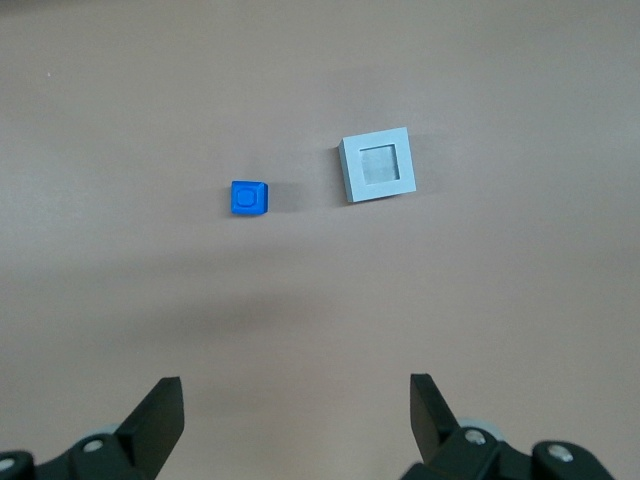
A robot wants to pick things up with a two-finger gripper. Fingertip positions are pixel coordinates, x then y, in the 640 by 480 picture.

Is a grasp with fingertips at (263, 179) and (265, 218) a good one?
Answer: Yes

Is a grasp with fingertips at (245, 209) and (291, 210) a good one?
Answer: No

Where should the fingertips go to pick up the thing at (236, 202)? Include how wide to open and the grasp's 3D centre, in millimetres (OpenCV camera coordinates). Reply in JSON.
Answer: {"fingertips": [[227, 197], [274, 198]], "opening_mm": 68, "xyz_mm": [-108, -62, 564]}

